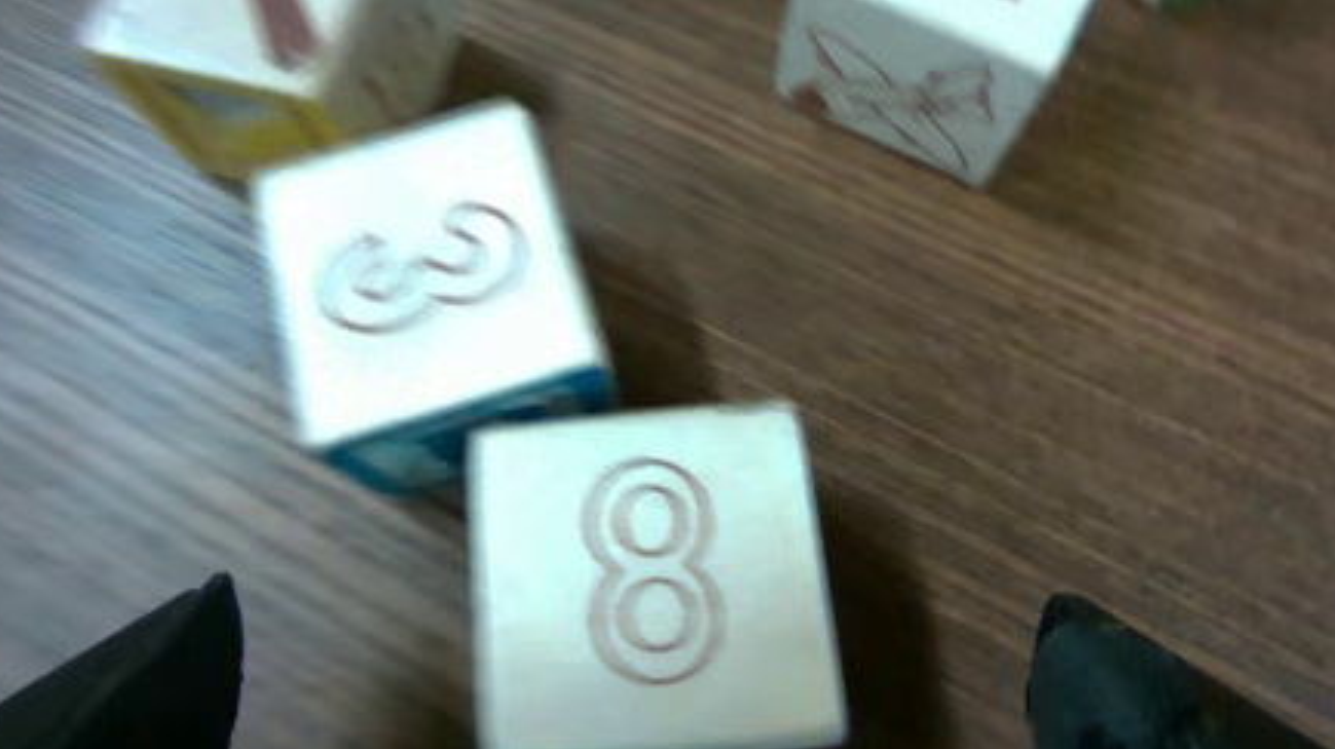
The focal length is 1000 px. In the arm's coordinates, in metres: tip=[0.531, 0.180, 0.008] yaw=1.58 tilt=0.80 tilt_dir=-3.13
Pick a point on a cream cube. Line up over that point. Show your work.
Cream cube: pixel (655, 630)
Where the gripper would land: (632, 644)
Offset right in the image ≈ 0.002 m
Offset up in the image ≈ 0.001 m
Image right, in the arm's axes = (cos(yaw), sin(yaw)) = (cos(1.58), sin(1.58)) = (-0.009, 1.000)
Image up, in the arm's axes = (-sin(yaw), cos(yaw)) = (-1.000, -0.009)
Move = offset right × image right + offset up × image up = 0.002 × (-0.009, 1.000) + 0.001 × (-1.000, -0.009) = (-0.001, 0.002) m
Target = tip + move = (0.531, 0.180) + (-0.001, 0.002) = (0.530, 0.182) m
Distance to move = √((-0.001)² + 0.002²) = 0.002 m
Lined up before the move (within 0.02 m)? 0.002 < 0.02, so yes
